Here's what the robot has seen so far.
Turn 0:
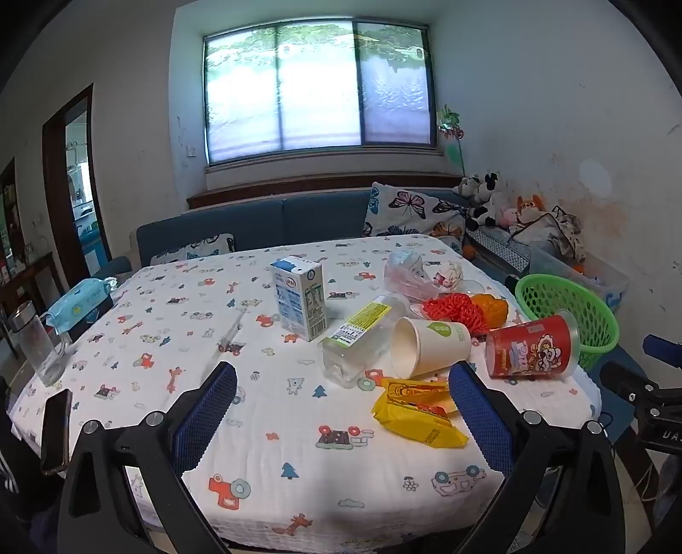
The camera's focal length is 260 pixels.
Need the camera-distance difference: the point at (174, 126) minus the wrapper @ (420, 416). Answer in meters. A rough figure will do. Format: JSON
{"answer_m": 1.1}
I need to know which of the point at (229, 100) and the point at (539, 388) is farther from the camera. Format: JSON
{"answer": "point at (229, 100)"}
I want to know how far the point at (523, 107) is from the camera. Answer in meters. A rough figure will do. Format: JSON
{"answer_m": 0.9}
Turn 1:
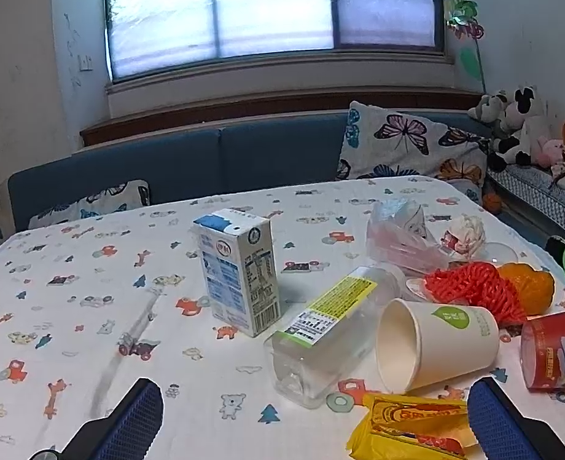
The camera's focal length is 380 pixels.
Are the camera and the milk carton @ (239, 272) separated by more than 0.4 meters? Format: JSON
{"answer": false}
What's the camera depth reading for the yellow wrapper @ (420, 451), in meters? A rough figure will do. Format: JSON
{"answer_m": 0.2}
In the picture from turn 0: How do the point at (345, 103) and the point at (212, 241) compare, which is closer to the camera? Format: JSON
{"answer": "point at (212, 241)"}
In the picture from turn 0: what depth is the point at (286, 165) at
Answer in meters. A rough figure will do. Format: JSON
{"answer_m": 1.9}
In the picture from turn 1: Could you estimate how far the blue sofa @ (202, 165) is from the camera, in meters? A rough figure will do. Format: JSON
{"answer_m": 1.5}
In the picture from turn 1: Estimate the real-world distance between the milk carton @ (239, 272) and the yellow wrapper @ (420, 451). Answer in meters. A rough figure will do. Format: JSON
{"answer_m": 0.2}
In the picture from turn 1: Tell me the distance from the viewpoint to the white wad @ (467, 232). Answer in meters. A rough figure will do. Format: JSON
{"answer_m": 0.4}
